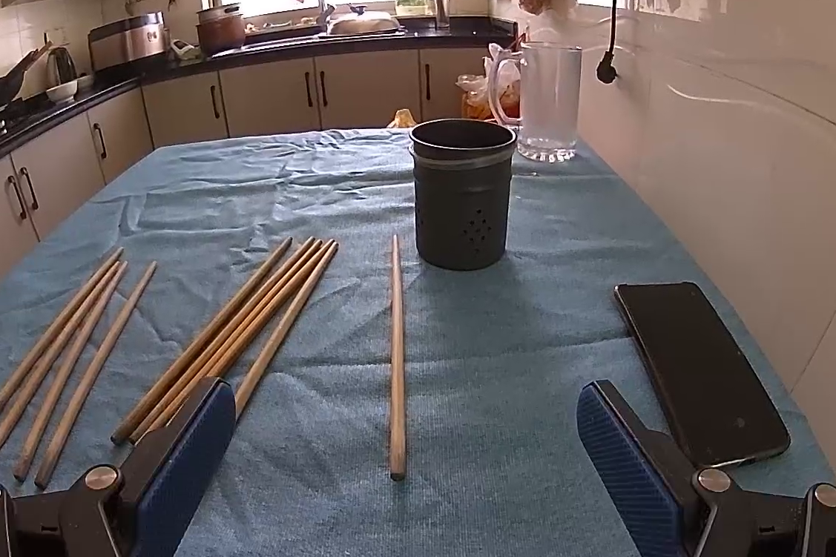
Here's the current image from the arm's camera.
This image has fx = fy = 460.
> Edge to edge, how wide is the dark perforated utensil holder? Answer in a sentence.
The physical width of the dark perforated utensil holder comes out to 7.0 cm.
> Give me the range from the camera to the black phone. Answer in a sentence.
The black phone appears at a camera distance of 20.2 cm.
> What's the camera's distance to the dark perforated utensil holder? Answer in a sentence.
The dark perforated utensil holder has a depth from the camera of 30.7 cm.
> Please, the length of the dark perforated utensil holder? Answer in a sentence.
The longest visible dimension of the dark perforated utensil holder is 12.6 cm.
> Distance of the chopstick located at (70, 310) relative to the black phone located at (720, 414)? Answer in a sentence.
Taking depth into account, the black phone located at (720, 414) and the chopstick located at (70, 310) are 47.8 cm apart.
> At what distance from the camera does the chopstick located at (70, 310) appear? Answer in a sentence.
The z-distance from the camera to the chopstick located at (70, 310) is 30.9 cm.
